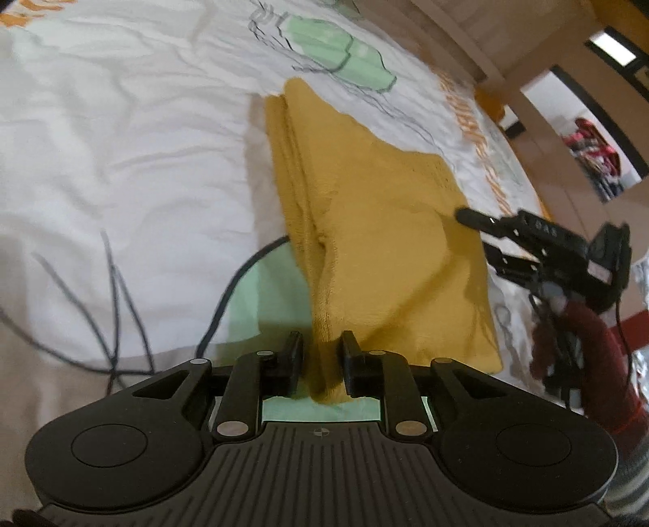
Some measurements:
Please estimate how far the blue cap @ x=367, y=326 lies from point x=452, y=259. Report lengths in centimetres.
not in the image
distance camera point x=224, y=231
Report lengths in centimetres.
about 13.9 cm
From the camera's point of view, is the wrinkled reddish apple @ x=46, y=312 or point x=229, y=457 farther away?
no wrinkled reddish apple in view
